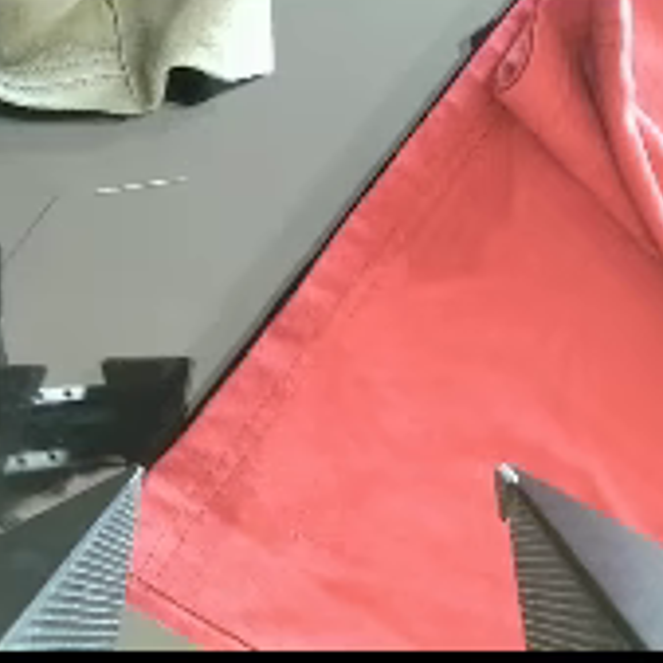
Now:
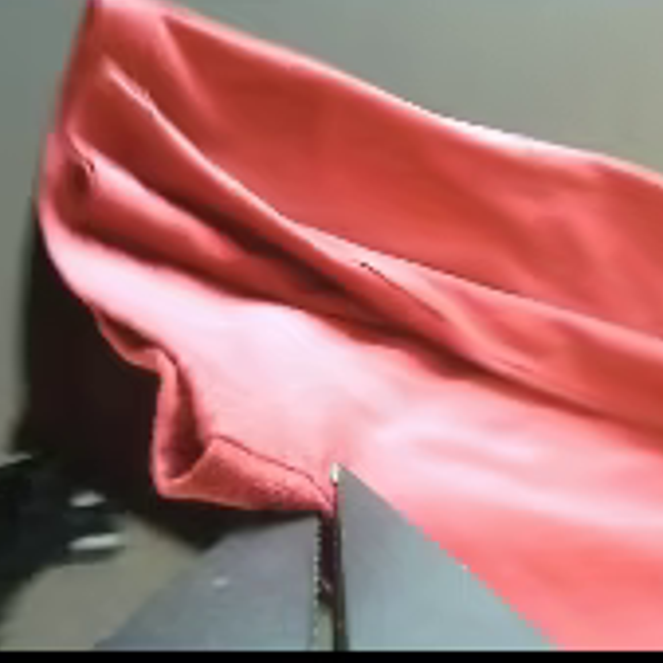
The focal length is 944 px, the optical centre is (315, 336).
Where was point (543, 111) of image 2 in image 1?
out of view
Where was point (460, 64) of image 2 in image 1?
out of view
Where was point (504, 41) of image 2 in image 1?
out of view
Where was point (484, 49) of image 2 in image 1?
out of view
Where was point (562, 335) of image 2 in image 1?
out of view
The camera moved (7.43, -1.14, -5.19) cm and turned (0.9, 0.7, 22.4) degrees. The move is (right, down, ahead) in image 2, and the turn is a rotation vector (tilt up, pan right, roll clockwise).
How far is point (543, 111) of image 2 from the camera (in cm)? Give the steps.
Match in image 1: out of view, so can't triangulate
Estimated depth ≈ 42.4 cm
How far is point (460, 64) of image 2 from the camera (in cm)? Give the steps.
Match in image 1: out of view, so can't triangulate
Estimated depth ≈ 41.4 cm
